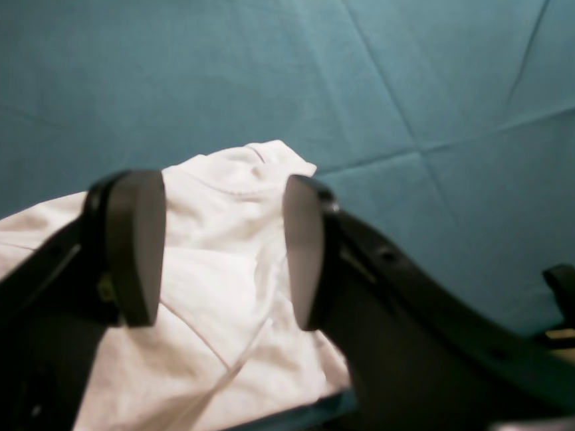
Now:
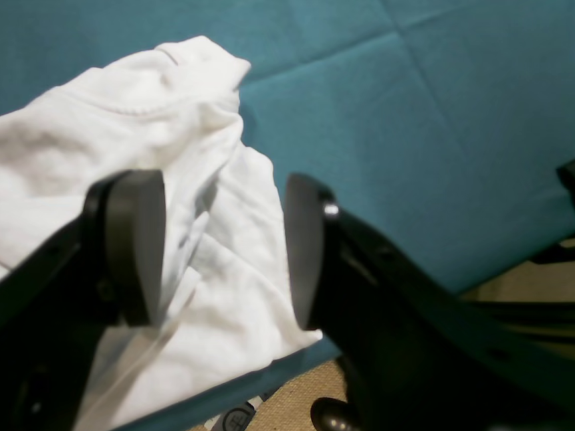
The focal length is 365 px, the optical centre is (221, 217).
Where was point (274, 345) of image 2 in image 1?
[321, 386]
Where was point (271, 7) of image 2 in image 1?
[327, 124]
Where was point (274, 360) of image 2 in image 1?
[320, 398]
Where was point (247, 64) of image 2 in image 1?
[314, 166]
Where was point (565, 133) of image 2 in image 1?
[549, 244]
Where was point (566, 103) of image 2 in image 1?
[549, 220]
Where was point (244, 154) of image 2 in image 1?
hidden
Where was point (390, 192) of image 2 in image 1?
hidden
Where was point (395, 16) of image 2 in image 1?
[418, 140]
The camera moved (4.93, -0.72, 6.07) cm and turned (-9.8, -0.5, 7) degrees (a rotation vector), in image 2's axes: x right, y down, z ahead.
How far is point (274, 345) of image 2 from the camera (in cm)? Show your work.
Same point in image 1: (321, 386)
Lens distortion: small
With the camera's turn undone = (321, 386) rotated by (9.8, 0.5, -7) degrees = (334, 303)
Parallax in x = 334 - 274 = 60 px
Pixels from centre = 334 - 221 = 113 px
Depth = (focal length × move right - pixels from centre × move ahead) / parallax = (365 × 4.93 - 113 × 6.07) / 60 = (1799.45 - 685.91) / 60 = 1113.54 / 60 = 18.6 cm
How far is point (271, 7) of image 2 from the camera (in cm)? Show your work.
Same point in image 1: (327, 124)
Lens distortion: small
With the camera's turn undone = (327, 124) rotated by (9.8, 0.5, -7) degrees = (321, 40)
Parallax in x = 321 - 271 = 50 px
Pixels from centre = 321 - 221 = 100 px
Depth = (focal length × move right - pixels from centre × move ahead) / parallax = (365 × 4.93 - 100 × 6.07) / 50 = (1799.45 - 607) / 50 = 1192.45 / 50 = 23.8 cm
